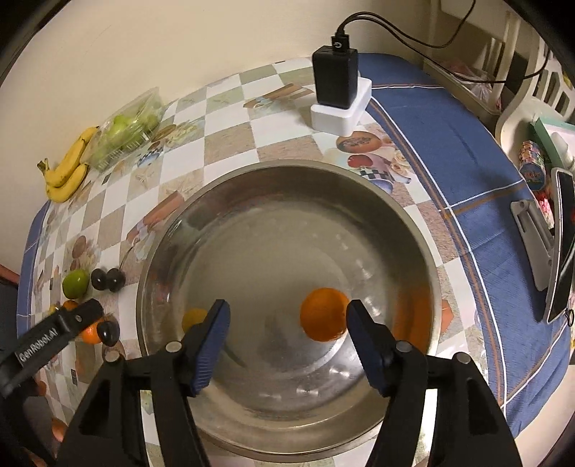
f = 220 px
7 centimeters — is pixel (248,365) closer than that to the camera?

No

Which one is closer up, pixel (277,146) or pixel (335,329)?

Pixel (335,329)

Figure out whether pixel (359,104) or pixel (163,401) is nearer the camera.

Pixel (163,401)

